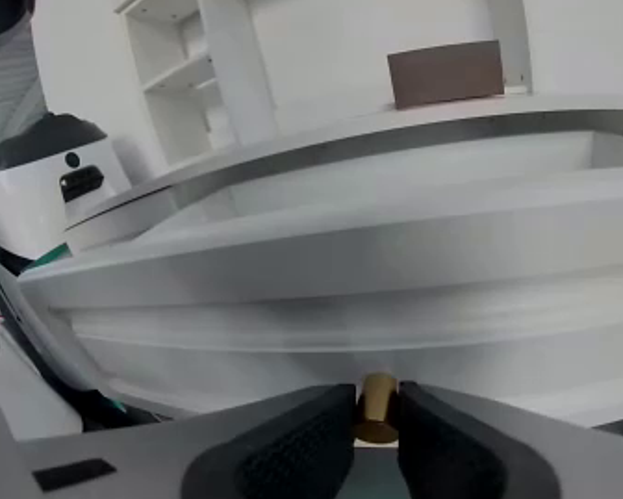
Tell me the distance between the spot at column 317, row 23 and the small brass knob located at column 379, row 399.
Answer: 90.6 centimeters.
